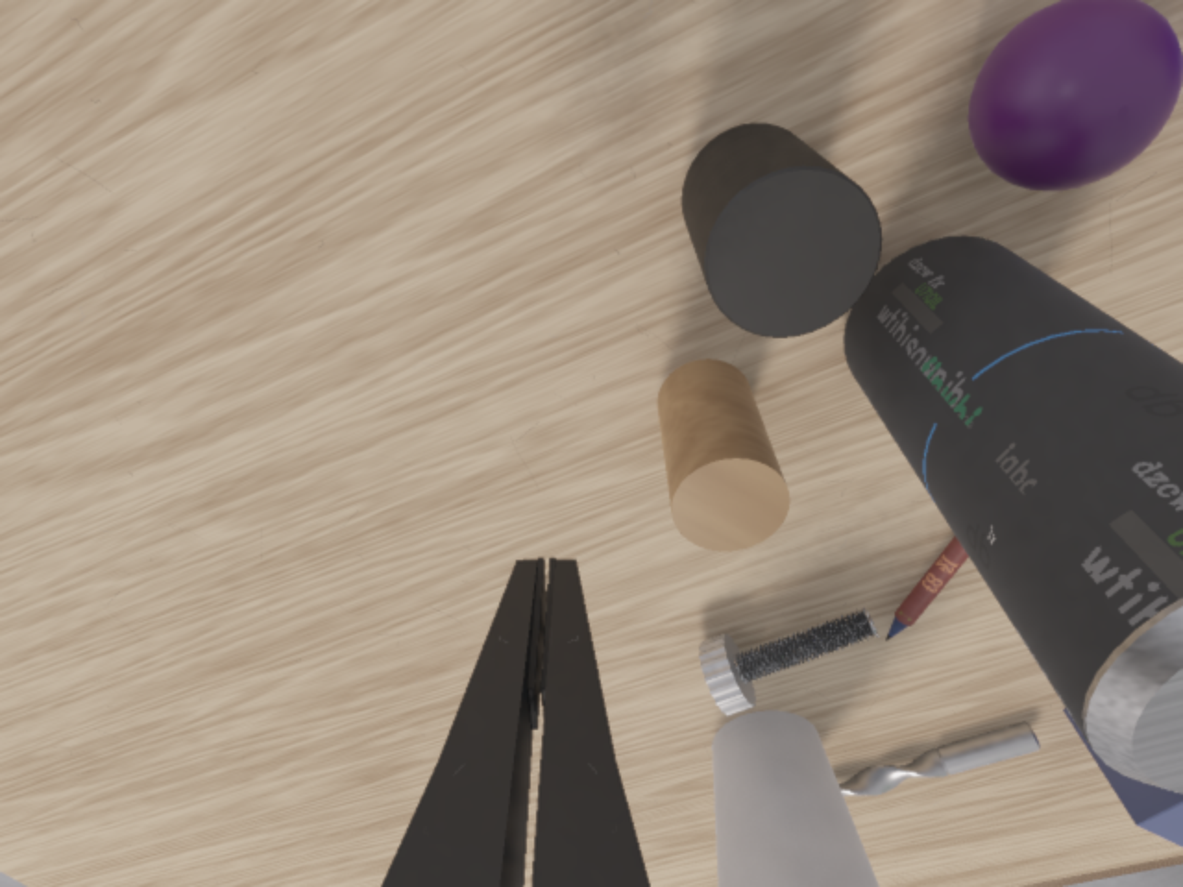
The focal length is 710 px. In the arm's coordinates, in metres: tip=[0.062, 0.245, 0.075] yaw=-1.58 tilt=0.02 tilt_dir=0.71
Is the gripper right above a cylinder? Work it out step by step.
Cylinder: at (719, 459)
Where the gripper would land: (564, 389)
Offset right in the image ≈ 0.040 m
Offset up in the image ≈ 0.009 m (measured parallel to the ground, though from here the point appears below the landing spot)
Image right, in the arm's axes = (cos(yaw), sin(yaw)) = (cos(-1.58), sin(-1.58)) = (-0.009, -1.000)
Image up, in the arm's axes = (-sin(yaw), cos(yaw)) = (1.000, -0.009)
Move = offset right × image right + offset up × image up = 0.040 × (-0.009, -1.000) + 0.009 × (1.000, -0.009) = (0.009, -0.040) m
Target = tip + move = (0.062, 0.245) + (0.009, -0.040) = (0.071, 0.205) m
Length of the move = √(0.009² + (-0.040)²) = 0.041 m
Lined up (within 0.02 m)? 0.041 ≥ 0.02, so no
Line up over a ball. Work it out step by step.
Ball: at (1074, 93)
Where the gripper would land: (564, 389)
Offset right in the image ≈ 0.107 m
Offset up in the image ≈ 0.088 m
Image right, in the arm's axes = (cos(yaw), sin(yaw)) = (cos(-1.58), sin(-1.58)) = (-0.009, -1.000)
Image up, in the arm's axes = (-sin(yaw), cos(yaw)) = (1.000, -0.009)
Move = offset right × image right + offset up × image up = 0.107 × (-0.009, -1.000) + 0.088 × (1.000, -0.009) = (0.087, -0.108) m
Target = tip + move = (0.062, 0.245) + (0.087, -0.108) = (0.149, 0.137) m
Length of the move = √(0.087² + (-0.108)²) = 0.139 m
Lined up before the move (within 0.02 m)? 0.139 ≥ 0.02, so no
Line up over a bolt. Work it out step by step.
Bolt: at (801, 647)
Where the gripper would land: (564, 389)
Offset right in the image ≈ 0.086 m
Offset up in the image ≈ -0.101 m
Image right, in the arm's axes = (cos(yaw), sin(yaw)) = (cos(-1.58), sin(-1.58)) = (-0.009, -1.000)
Image up, in the arm's axes = (-sin(yaw), cos(yaw)) = (1.000, -0.009)
Move = offset right × image right + offset up × image up = 0.086 × (-0.009, -1.000) + (-0.101) × (1.000, -0.009) = (-0.102, -0.085) m
Target = tip + move = (0.062, 0.245) + (-0.102, -0.085) = (-0.040, 0.160) m
Length of the move = √((-0.102)² + (-0.085)²) = 0.133 m
Lined up before the move (within 0.02 m)? 0.133 ≥ 0.02, so no
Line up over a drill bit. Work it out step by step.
Drill bit: at (947, 760)
Where the gripper would land: (564, 389)
Offset right in the image ≈ 0.165 m
Offset up in the image ≈ -0.183 m
Image right, in the arm's axes = (cos(yaw), sin(yaw)) = (cos(-1.58), sin(-1.58)) = (-0.009, -1.000)
Image up, in the arm's axes = (-sin(yaw), cos(yaw)) = (1.000, -0.009)
Move = offset right × image right + offset up × image up = 0.165 × (-0.009, -1.000) + (-0.183) × (1.000, -0.009) = (-0.184, -0.163) m
Target = tip + move = (0.062, 0.245) + (-0.184, -0.163) = (-0.122, 0.082) m
Length of the move = √((-0.184)² + (-0.163)²) = 0.246 m
Lined up before the move (within 0.02 m)? 0.246 ≥ 0.02, so no
